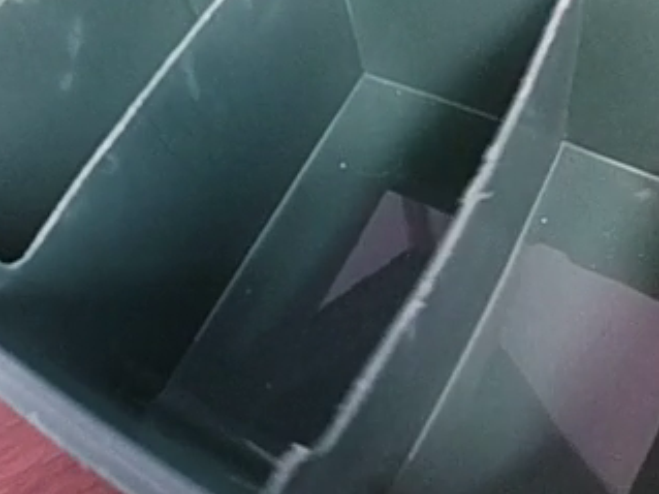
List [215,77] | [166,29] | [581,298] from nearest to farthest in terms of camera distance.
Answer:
1. [215,77]
2. [581,298]
3. [166,29]

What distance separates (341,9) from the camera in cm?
16.7

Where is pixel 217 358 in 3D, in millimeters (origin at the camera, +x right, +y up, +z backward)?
(-26, -27, -164)

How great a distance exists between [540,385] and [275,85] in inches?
3.51

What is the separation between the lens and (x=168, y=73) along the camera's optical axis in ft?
0.40

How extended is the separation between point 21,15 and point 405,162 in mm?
102

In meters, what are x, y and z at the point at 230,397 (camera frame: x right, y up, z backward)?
(-0.023, -0.035, -0.159)

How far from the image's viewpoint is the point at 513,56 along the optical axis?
155mm

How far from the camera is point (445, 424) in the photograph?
14.9 centimetres

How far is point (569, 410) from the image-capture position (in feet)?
0.48

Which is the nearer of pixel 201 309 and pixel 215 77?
pixel 215 77

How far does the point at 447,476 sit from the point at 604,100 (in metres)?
0.09

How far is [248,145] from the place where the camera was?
15.7 cm

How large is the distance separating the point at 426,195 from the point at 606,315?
0.05 m

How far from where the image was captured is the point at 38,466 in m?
0.16

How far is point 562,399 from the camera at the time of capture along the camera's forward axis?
0.480 ft

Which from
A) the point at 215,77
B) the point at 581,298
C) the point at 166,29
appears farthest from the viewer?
the point at 166,29

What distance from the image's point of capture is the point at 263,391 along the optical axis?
159 millimetres

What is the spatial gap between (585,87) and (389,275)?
0.210ft

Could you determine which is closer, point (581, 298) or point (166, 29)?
point (581, 298)

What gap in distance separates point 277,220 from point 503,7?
0.08m

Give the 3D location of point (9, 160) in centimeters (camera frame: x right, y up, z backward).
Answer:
(-7.9, 2.2, -16.2)
